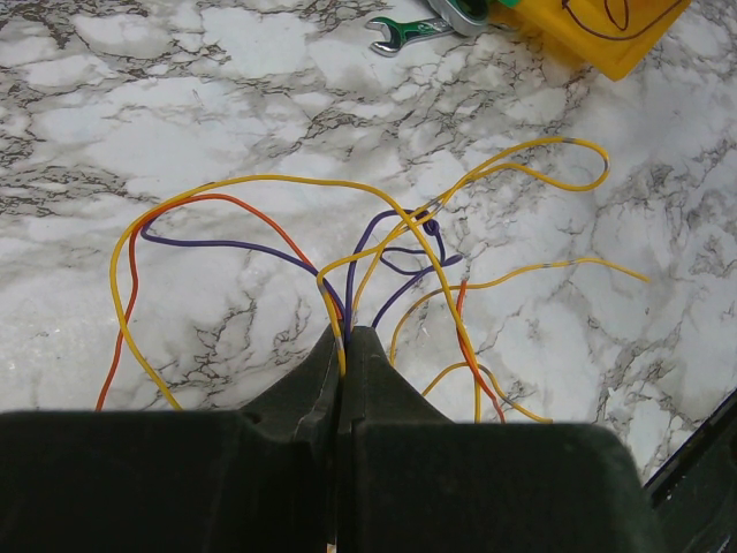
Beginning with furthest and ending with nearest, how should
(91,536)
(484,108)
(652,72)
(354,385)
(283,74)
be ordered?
(652,72)
(484,108)
(283,74)
(354,385)
(91,536)

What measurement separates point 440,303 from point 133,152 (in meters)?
0.180

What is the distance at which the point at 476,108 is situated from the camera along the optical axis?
1.032 feet

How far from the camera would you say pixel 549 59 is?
364 millimetres

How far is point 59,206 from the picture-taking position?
190mm

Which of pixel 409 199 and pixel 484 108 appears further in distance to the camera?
pixel 484 108

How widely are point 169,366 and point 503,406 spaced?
0.194 meters

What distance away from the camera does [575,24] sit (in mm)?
321

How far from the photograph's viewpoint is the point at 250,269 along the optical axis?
0.222 meters

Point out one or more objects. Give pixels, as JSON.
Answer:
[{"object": "cables", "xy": [380, 248]}]

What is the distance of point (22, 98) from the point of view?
0.625 ft

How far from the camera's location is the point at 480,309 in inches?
11.21

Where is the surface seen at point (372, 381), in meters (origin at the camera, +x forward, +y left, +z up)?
(0.095, 0.000, -0.021)

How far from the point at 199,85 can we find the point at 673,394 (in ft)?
1.327

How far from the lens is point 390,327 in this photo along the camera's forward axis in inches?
9.95

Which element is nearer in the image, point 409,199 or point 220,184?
point 220,184

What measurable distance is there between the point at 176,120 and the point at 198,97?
0.018 meters

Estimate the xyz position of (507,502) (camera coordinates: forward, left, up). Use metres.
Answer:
(0.030, -0.009, -0.015)
